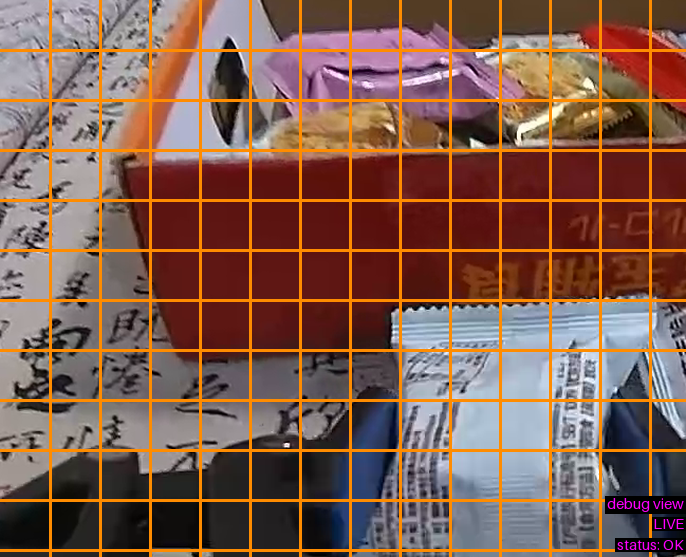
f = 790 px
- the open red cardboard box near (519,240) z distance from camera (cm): 20.9
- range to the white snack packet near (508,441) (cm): 13.1
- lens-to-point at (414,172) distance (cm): 19.5
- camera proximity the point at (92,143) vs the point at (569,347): point at (569,347)
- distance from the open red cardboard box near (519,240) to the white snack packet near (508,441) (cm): 8.9
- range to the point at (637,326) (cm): 14.6
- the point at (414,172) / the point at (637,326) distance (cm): 7.2
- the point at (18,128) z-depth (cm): 35.3
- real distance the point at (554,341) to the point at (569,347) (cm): 0.3
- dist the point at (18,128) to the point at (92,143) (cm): 3.8
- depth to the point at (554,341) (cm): 14.5
